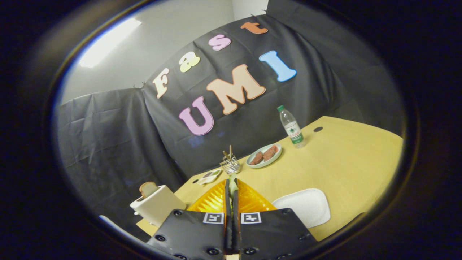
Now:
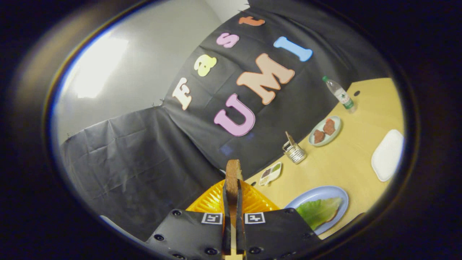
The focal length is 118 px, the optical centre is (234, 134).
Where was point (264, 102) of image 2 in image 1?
[224, 111]
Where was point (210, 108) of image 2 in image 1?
[179, 103]
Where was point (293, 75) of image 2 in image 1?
[262, 93]
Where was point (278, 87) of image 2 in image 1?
[243, 101]
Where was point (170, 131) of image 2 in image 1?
[140, 115]
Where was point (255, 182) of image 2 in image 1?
[197, 180]
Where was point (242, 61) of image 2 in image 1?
[221, 68]
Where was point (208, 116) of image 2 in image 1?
[176, 110]
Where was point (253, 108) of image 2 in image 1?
[214, 114]
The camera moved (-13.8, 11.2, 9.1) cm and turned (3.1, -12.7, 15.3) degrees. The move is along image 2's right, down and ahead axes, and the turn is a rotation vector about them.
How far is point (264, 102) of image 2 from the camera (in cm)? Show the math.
Same point in image 1: (224, 111)
Lens distortion: too large to triangulate
Depth by eye ≈ 83.1 cm
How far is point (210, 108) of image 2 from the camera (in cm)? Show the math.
Same point in image 1: (179, 103)
Lens distortion: too large to triangulate
Depth by eye ≈ 103.2 cm
